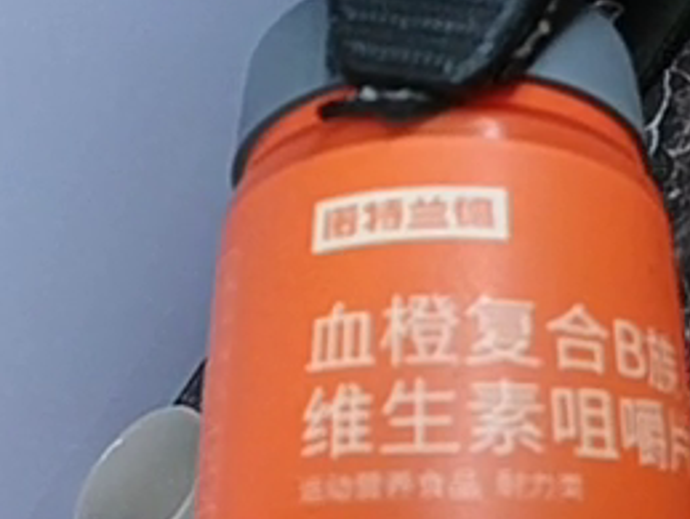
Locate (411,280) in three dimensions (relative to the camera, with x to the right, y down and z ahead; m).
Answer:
(0.006, 0.002, 0.079)

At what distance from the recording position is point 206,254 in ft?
2.613

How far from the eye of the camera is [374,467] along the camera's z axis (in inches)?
2.90

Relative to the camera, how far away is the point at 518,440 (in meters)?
0.073

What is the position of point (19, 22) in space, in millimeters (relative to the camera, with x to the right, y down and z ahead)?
(-259, -181, 674)

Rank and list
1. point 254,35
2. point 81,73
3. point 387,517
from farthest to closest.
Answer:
point 254,35 → point 81,73 → point 387,517

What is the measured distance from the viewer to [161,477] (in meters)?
0.483

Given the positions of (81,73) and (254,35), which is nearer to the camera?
(81,73)

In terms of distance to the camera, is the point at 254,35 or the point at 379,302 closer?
the point at 379,302

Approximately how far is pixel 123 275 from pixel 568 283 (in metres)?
0.693

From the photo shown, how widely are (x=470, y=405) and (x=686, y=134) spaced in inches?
22.63

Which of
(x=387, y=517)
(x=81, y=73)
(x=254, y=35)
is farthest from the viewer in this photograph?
(x=254, y=35)

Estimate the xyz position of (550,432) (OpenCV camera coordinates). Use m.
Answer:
(0.017, 0.015, 0.074)

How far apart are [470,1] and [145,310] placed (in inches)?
27.55

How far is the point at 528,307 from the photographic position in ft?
0.256

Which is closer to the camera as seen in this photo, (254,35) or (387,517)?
(387,517)

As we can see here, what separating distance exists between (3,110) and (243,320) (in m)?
0.646

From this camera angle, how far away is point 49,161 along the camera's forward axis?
2.283 ft

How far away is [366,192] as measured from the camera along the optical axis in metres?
0.085

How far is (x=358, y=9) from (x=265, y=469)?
0.044 m

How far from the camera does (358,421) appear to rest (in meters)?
0.075

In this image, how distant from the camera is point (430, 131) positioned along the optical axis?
0.086 metres

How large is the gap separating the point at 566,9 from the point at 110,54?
685 mm
